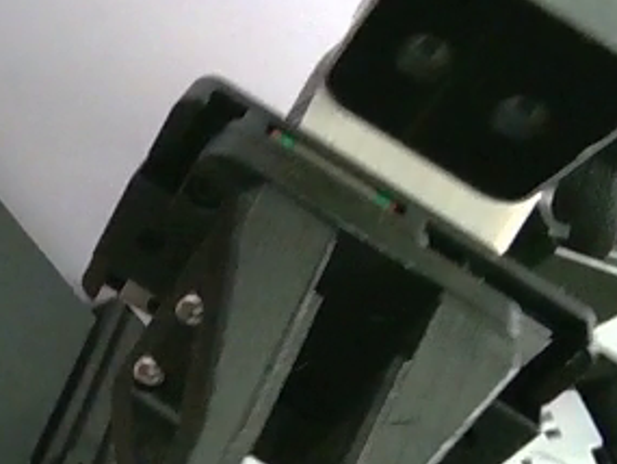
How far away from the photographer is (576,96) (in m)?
0.140

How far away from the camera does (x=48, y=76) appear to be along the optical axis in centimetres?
68.0

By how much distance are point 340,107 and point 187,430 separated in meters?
0.071

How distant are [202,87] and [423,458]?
0.279 ft

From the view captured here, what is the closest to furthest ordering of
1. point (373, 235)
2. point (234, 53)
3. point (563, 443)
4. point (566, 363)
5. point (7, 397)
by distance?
point (373, 235) < point (566, 363) < point (563, 443) < point (7, 397) < point (234, 53)

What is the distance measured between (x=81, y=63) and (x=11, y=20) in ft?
0.214

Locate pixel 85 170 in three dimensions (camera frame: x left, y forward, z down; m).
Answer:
(0.192, 0.715, -0.054)

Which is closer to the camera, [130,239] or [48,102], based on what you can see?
[130,239]

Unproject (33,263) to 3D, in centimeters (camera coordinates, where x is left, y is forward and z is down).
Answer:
(22.5, 67.3, 2.5)

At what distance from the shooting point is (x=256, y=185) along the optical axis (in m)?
0.162

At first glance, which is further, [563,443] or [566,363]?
[563,443]

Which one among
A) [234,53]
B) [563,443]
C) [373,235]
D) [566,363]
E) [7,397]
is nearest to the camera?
[373,235]

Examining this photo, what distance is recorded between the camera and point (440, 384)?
0.501 ft

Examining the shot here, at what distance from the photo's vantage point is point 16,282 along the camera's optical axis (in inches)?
25.07

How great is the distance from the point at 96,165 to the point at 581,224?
525mm

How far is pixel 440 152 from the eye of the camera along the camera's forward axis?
16.7 cm

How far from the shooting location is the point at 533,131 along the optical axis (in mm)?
150

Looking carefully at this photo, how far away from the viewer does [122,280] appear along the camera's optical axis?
196 millimetres

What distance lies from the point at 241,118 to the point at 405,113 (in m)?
0.035

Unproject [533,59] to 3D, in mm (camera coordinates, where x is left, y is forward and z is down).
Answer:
(-34, 137, -26)

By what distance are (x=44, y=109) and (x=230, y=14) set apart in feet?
0.573

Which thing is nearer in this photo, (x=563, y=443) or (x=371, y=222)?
(x=371, y=222)

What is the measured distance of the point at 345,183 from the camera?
0.172 m
